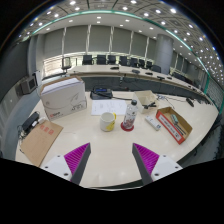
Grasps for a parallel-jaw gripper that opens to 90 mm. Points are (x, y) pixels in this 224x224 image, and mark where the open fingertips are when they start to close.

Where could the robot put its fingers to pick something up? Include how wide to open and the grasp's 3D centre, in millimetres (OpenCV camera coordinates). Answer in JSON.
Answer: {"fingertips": [[126, 103], [139, 108]], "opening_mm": 75, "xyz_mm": [110, -30, 454]}

